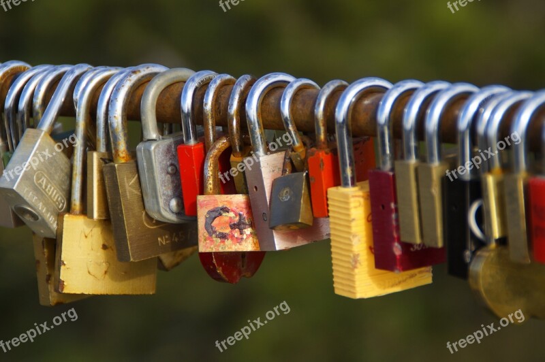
(1) Could you estimate how far the red padlock at (x=388, y=199) is from the camera? Answer in cm. Round it.
Solution: 51
(2) I want to know how far the lock body at (x=362, y=248) is from the camera. Answer in cm. Round it.
Solution: 53
(3) Can you tell me which is farther away, the gold padlock at (x=93, y=236) or point (x=475, y=261)?
Solution: gold padlock at (x=93, y=236)
